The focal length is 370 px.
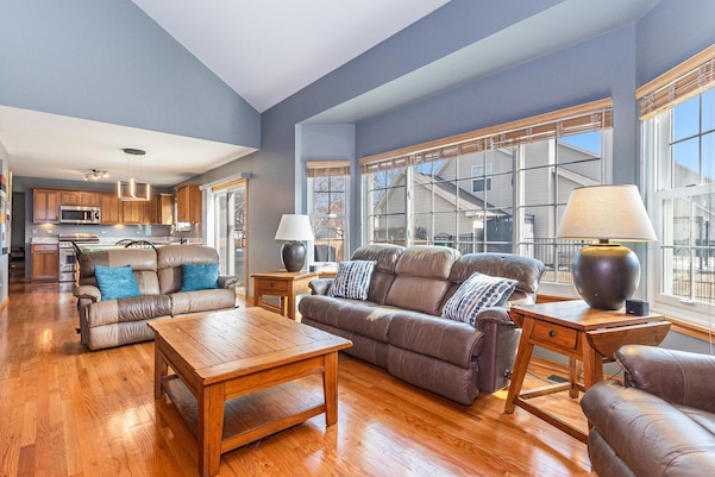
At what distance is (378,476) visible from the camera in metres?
1.64

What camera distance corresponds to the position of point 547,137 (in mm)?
2923

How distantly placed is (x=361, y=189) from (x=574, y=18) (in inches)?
109

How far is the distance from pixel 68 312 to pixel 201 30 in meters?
4.07

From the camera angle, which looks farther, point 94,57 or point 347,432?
point 94,57

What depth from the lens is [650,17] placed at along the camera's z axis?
2.39m

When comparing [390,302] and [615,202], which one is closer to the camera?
[615,202]

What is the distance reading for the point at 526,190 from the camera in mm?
3200

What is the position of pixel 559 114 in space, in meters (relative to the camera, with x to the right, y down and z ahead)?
(1.55, -0.95, 2.82)

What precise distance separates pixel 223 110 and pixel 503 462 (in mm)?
5052

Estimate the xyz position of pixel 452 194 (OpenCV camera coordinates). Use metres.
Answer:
(0.97, -0.45, 3.75)

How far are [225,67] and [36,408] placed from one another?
4115 millimetres

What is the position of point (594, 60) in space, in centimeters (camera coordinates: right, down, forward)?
(174, -132, 270)

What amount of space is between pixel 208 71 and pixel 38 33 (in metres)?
1.74

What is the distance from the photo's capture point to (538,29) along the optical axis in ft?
8.39

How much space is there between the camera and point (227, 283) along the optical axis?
426 cm

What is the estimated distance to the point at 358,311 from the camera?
297 centimetres

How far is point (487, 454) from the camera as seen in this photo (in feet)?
5.89

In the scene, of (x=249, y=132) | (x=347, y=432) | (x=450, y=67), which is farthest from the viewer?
(x=249, y=132)

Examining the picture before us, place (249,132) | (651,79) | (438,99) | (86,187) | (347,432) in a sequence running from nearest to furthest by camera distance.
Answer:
(347,432), (651,79), (438,99), (249,132), (86,187)

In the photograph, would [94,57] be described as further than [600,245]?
Yes

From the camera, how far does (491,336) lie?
223 centimetres

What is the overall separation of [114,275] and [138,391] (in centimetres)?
163
